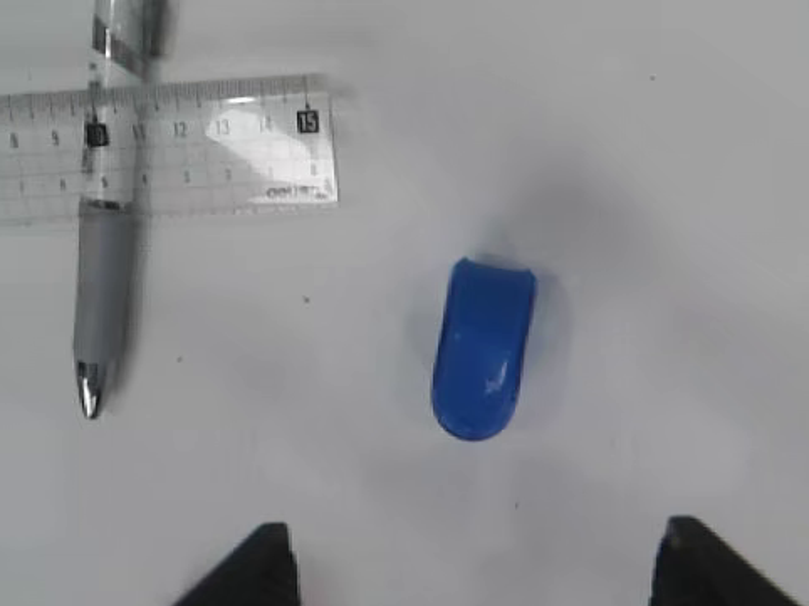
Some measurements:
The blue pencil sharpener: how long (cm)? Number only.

4.0

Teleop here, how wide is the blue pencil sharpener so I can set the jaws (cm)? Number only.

1.9

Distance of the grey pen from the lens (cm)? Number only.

20.1

